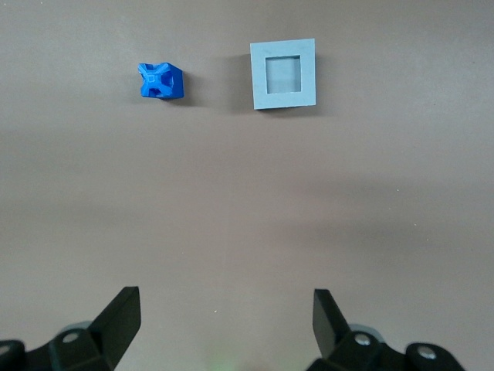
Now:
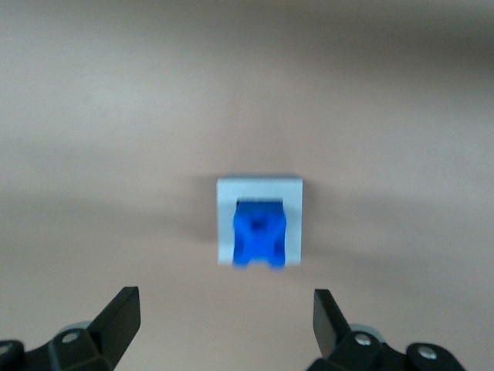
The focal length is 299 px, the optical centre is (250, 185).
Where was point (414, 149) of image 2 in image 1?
[397, 18]
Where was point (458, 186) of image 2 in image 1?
[434, 47]
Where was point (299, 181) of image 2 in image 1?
[312, 40]
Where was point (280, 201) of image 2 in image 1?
[298, 56]
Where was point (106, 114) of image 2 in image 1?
[146, 11]
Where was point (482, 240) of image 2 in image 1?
[453, 90]
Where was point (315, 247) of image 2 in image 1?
[323, 109]
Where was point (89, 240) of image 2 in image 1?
[143, 123]
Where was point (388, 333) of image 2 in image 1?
[384, 174]
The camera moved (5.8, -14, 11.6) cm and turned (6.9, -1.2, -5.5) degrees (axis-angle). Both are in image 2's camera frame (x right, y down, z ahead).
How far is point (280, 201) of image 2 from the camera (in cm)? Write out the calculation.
In image 1: (298, 56)
Lens distortion: small
With the camera's turn undone = (298, 56) rotated by (-6.9, 1.2, 5.5) degrees = (312, 102)
Shift in y = 102 − 201 = -99 px
Pixels from centre = 102 − 185 = -83 px
Depth = (focal length × move down − pixels from centre × move ahead) ÷ shift = (299 × (-14) − (-83) × 11.6) ÷ (-99) = (-4186 − (-962.8)) ÷ (-99) = -3223.2 ÷ (-99) = 32.6 cm
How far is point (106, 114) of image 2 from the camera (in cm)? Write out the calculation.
In image 1: (146, 11)
Lens distortion: small
With the camera's turn undone = (146, 11) rotated by (-6.9, 1.2, 5.5) degrees = (173, 49)
Shift in x = 173 − 106 = 67 px
Pixels from centre = 173 − 250 = -77 px
Depth = (focal length × move right − pixels from centre × move ahead) ÷ shift = (299 × 5.8 − (-77) × 11.6) ÷ 67 = (1734.2 − (-893.2)) ÷ 67 = 2627.4 ÷ 67 = 39.2 cm
